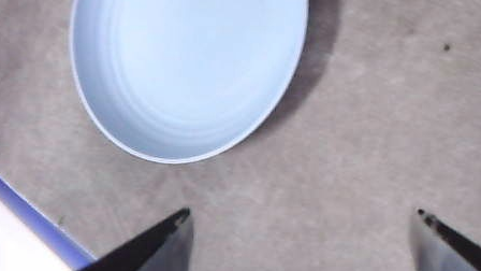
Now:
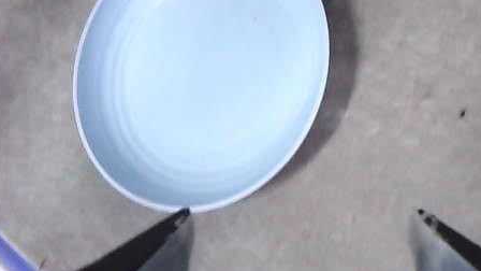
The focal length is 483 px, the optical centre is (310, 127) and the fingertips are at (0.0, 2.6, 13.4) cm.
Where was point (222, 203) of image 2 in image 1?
[216, 152]
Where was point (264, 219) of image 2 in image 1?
[259, 167]
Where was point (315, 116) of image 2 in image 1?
[297, 65]
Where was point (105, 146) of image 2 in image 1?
[106, 107]
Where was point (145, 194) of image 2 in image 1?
[145, 149]
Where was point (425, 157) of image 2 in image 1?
[411, 94]
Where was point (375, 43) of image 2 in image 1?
out of view
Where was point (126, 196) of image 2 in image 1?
[128, 152]
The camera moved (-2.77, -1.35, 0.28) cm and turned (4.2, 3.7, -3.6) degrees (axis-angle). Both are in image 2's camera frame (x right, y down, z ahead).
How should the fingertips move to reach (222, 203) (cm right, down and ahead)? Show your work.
Match in image 1: (216, 152)
Lens distortion: small
Without the rotation = (216, 152) rotated by (-4.2, -3.7, 3.6) degrees = (180, 181)
Parallax in x = 180 - 222 = -42 px
Pixels from centre = 180 - 310 = -130 px
Depth = (focal length * move right - pixels from centre * move ahead) / parallax = (483 * (-2.77) - (-130) * 0.28) / (-42) = (-1337.91 - (-36.4)) / (-42) = -1301.51 / (-42) = 31.0 cm
Right of the camera = (x - centre x) * depth / focal length = (222 - 310) * 31.0 / 483 = -5.6 cm
Down from the camera = (y - centre y) * depth / focal length = (203 - 127) * 31.0 / 483 = 4.9 cm
From the fingertips = (right, down, depth) - fingertips = (-5.6, 4.9, 31.0) - (0.0, 2.6, 13.4) = (-5.6, 2.3, 17.6) cm
Would the fingertips close on that exact spot? no
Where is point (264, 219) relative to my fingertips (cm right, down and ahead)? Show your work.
Match in image 1: (259, 167)
Lens distortion: small
Without the rotation = (259, 167) rotated by (-4.2, -3.7, 3.6) degrees = (223, 199)
Parallax in x = 223 - 264 = -41 px
Pixels from centre = 223 - 310 = -87 px
Depth = (focal length * move right - pixels from centre * move ahead) / parallax = (483 * (-2.77) - (-87) * 0.28) / (-41) = (-1337.91 - (-24.36)) / (-41) = -1313.55 / (-41) = 32.0 cm
Right of the camera = (x - centre x) * depth / focal length = (264 - 310) * 32.0 / 483 = -3.0 cm
Down from the camera = (y - centre y) * depth / focal length = (219 - 127) * 32.0 / 483 = 6.1 cm
From the fingertips = (right, down, depth) - fingertips = (-3.0, 6.1, 32.0) - (0.0, 2.6, 13.4) = (-3.0, 3.5, 18.6) cm
Would the fingertips close on that exact spot? no
